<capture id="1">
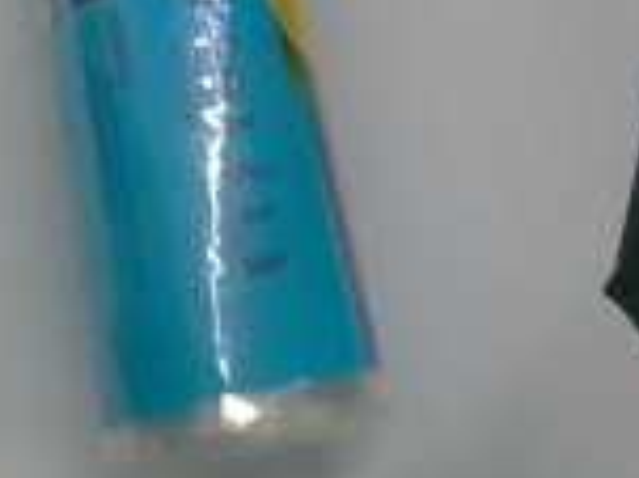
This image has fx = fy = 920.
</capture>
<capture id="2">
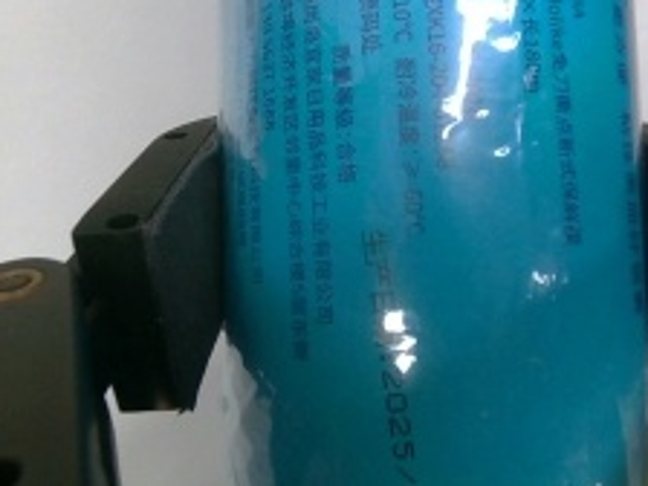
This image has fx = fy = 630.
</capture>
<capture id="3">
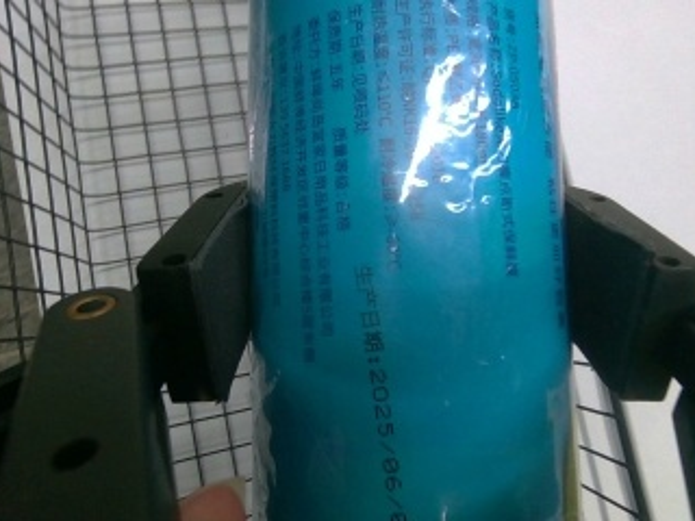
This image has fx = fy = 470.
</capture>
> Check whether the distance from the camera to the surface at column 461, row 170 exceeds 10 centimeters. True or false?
False.
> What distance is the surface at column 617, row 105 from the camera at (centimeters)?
22.2 centimeters.
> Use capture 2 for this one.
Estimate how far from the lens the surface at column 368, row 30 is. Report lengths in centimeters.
7.6 centimeters.
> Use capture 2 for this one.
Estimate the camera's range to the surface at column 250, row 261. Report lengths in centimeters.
8.4 centimeters.
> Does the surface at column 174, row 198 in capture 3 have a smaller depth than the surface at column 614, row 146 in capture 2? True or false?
False.
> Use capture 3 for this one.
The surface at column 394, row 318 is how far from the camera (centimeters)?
7.1 centimeters.
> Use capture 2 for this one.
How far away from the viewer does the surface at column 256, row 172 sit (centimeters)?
8.4 centimeters.
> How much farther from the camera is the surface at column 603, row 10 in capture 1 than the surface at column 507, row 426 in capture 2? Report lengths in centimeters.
19.7 centimeters.
